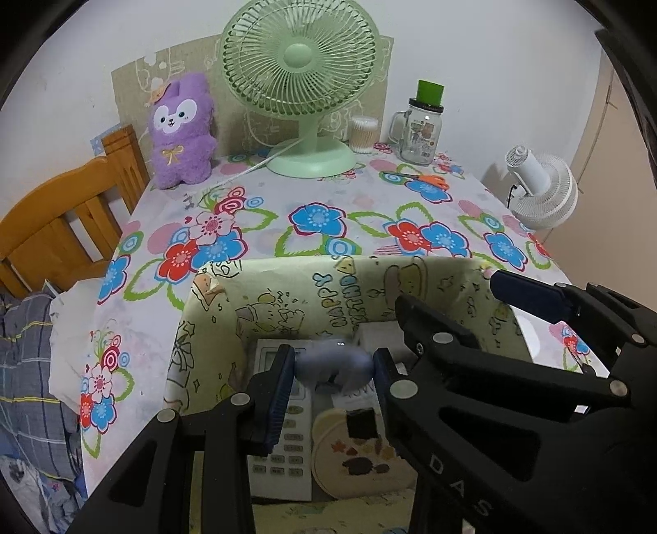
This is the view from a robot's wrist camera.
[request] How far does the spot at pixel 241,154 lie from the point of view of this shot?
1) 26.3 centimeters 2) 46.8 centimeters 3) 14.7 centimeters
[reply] 2) 46.8 centimeters
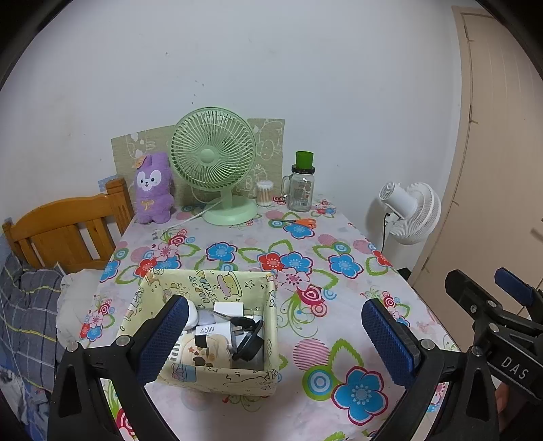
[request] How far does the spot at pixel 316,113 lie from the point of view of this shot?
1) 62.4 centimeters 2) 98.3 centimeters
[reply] 1) 62.4 centimeters
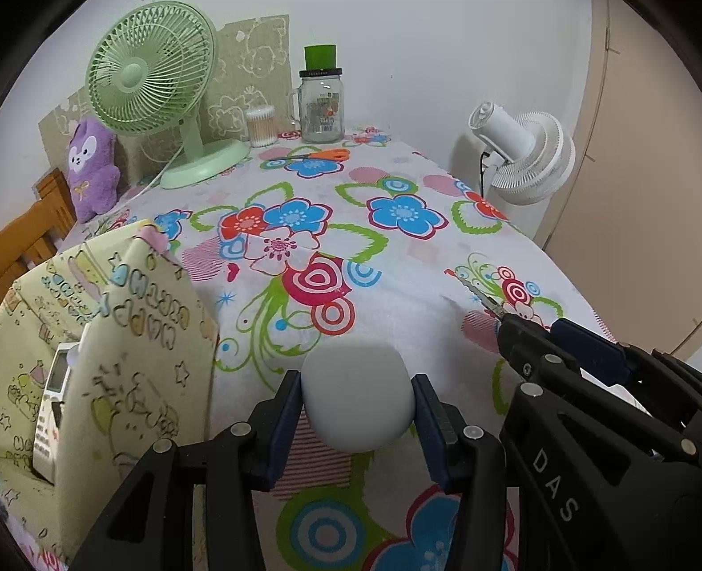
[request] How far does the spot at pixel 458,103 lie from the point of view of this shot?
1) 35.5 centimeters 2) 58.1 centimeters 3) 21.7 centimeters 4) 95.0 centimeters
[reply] 2) 58.1 centimeters
